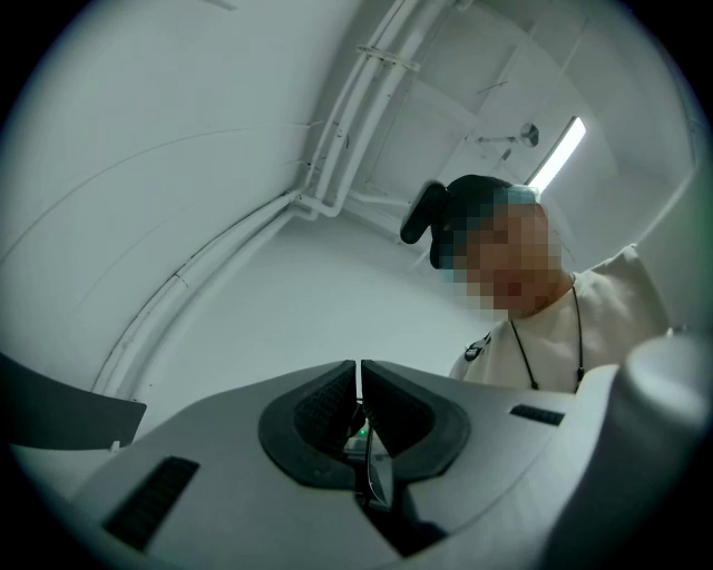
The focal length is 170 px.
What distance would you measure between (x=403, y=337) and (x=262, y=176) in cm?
162.4

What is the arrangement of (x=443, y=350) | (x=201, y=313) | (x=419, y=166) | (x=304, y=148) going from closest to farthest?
(x=201, y=313)
(x=304, y=148)
(x=443, y=350)
(x=419, y=166)

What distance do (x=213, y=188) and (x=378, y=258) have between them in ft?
5.194

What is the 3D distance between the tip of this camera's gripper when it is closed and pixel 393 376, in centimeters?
3.4

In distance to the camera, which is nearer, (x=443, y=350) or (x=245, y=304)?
(x=245, y=304)

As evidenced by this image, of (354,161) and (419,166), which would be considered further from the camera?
(419,166)

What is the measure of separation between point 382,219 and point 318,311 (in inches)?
59.00

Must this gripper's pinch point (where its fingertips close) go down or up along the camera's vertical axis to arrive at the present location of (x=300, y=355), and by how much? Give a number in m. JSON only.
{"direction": "down", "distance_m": 0.411}

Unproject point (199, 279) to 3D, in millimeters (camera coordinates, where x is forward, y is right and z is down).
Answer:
(752, -892, -1)

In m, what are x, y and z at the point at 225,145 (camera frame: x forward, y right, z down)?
(0.514, -0.589, -0.607)

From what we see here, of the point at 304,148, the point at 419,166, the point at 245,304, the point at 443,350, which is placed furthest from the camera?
the point at 419,166

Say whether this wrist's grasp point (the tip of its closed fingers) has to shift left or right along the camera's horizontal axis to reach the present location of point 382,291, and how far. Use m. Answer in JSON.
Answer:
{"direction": "right", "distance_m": 0.237}

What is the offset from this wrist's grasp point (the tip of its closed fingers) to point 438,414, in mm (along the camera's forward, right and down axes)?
(-66, 19, -9)

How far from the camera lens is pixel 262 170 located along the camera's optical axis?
2.944 feet

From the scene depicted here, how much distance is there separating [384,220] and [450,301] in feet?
4.328

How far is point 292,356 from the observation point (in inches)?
36.43

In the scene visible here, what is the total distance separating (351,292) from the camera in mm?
1431

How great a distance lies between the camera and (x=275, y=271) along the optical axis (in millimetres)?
1232

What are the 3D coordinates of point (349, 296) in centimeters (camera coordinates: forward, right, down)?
(139.0, -6.4, 13.8)

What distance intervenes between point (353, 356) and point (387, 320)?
45.0cm

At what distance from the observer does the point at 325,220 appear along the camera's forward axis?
1.943 meters

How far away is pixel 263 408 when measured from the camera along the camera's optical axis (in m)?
0.046

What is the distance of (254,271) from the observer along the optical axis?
114.4cm

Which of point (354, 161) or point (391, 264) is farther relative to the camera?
point (391, 264)

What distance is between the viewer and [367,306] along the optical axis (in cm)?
140.1

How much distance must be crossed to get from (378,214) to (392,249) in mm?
498

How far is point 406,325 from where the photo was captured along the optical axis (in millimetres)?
1438
